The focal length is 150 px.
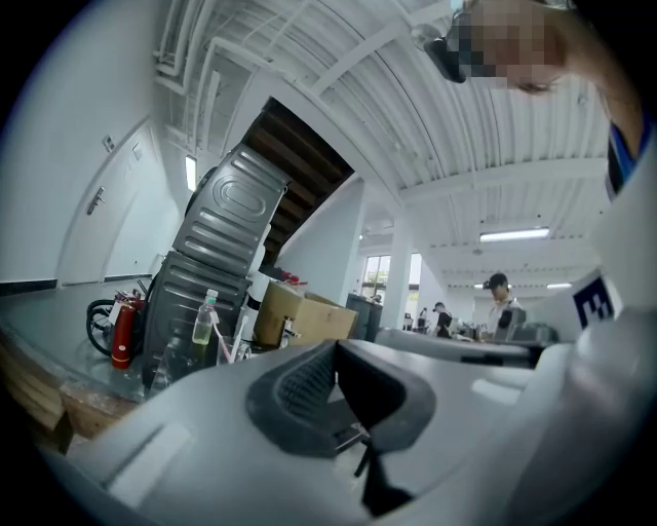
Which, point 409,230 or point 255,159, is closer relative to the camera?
point 255,159

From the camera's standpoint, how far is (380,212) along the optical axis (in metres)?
2.543

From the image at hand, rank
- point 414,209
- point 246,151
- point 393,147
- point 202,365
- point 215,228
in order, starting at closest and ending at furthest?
point 202,365 < point 215,228 < point 246,151 < point 393,147 < point 414,209

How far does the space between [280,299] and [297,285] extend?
18.2 centimetres

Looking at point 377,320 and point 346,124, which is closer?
point 346,124

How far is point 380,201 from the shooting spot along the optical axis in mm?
2120

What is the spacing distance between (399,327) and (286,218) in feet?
7.510

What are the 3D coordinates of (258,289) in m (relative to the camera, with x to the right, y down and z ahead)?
(-0.785, 0.265, 1.559)

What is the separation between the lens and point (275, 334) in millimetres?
886

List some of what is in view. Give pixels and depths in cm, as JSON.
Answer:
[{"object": "toothbrush", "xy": [221, 343], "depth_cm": 35.5}]

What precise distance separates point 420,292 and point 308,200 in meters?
3.847

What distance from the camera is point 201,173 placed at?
2139 mm

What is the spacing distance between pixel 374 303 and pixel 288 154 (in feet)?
7.153

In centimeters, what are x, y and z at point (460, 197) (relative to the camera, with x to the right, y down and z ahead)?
(200.4, -104.0, 188.8)

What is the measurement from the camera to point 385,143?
150.6 cm

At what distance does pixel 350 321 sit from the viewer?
1165 mm

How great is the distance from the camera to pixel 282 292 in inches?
40.92

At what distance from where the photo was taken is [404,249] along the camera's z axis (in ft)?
7.042
